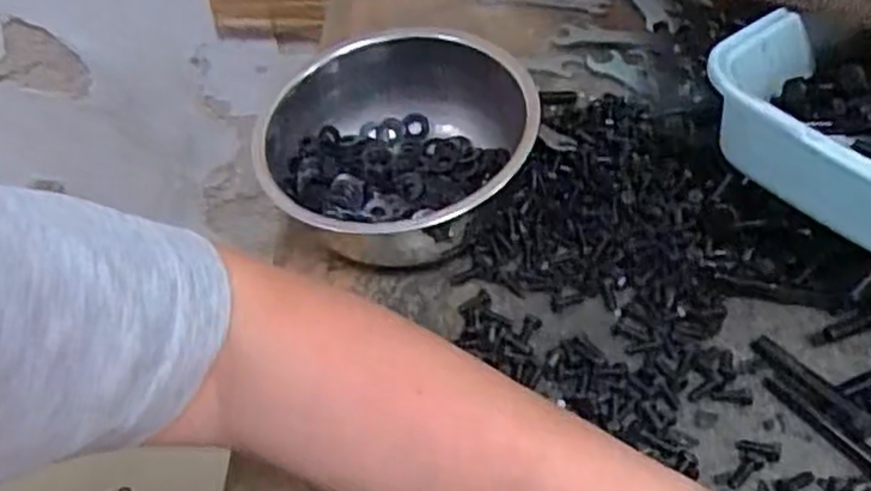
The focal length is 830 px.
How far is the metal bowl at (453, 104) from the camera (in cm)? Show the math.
Edge pixels: (255, 134), (537, 134)
Actual span ~ 17.5 cm
Span in pixels = 537 - 255 = 282 px
Depth = focal length * actual span / span in pixels = 830 * 17.5 / 282 = 51.5 cm
